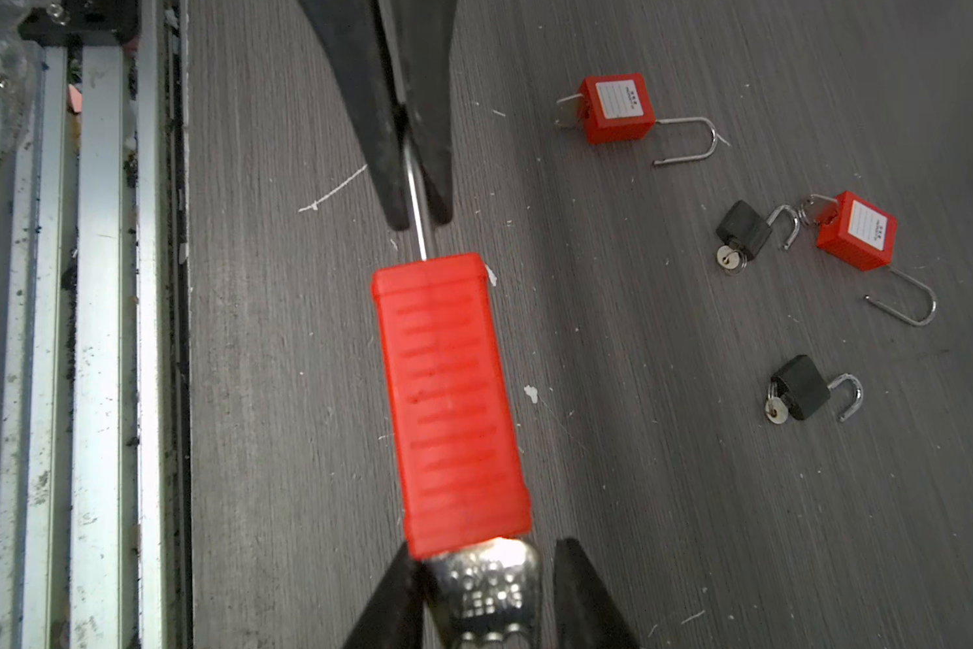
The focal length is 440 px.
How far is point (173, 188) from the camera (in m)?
0.268
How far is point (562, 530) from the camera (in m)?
0.258
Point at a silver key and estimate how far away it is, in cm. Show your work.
Location: (491, 597)
Edges: (438, 629), (542, 597)
Size in the image = √((542 - 438)² + (629 - 597)²) = 109 px
Actual size ≈ 2.0 cm
Depth = focal length × actual size / size in the image = 440 × 2.0 / 109 = 8.1 cm
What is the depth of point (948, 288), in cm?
34.9
